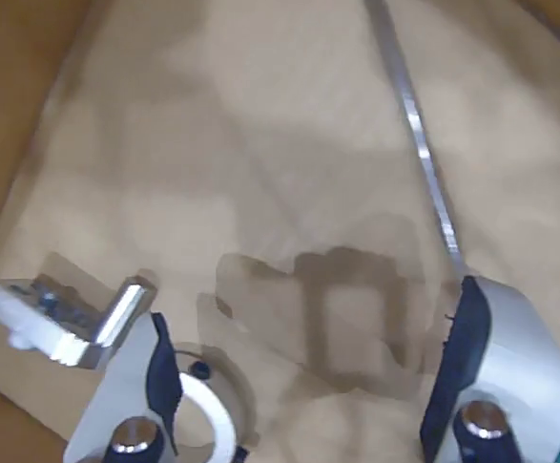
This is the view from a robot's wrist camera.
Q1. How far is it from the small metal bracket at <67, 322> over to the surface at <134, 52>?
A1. Approximately 87 mm.

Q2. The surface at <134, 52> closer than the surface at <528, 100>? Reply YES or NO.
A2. NO.

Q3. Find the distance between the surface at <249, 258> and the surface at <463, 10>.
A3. Approximately 92 mm.

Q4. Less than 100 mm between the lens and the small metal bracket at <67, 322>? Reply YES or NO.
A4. NO.

